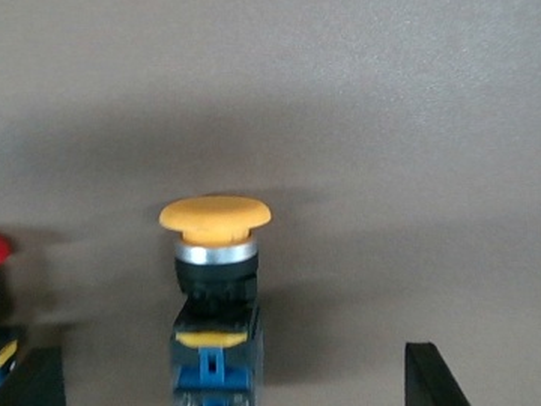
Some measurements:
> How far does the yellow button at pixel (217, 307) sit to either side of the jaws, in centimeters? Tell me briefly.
Should be 0.8 centimeters left.
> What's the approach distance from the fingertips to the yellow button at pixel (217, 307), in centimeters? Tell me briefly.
4.0 centimeters in the pointing direction.
